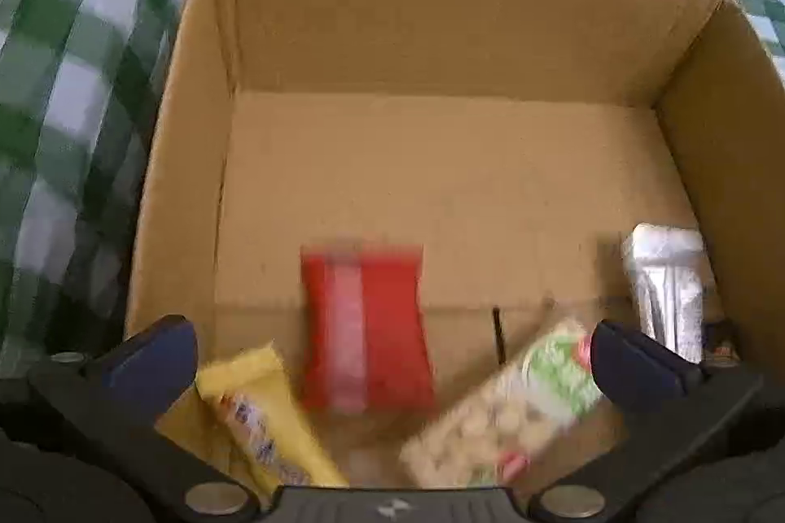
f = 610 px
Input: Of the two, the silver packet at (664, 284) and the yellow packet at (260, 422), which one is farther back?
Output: the silver packet
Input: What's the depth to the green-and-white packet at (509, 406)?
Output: approximately 23 centimetres
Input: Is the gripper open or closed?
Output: It is open
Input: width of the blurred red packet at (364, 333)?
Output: approximately 5 centimetres
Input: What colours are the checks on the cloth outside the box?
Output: Green and white
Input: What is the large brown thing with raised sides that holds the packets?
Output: It is an open cardboard box.
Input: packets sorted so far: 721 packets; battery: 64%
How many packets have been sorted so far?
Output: 721 packets
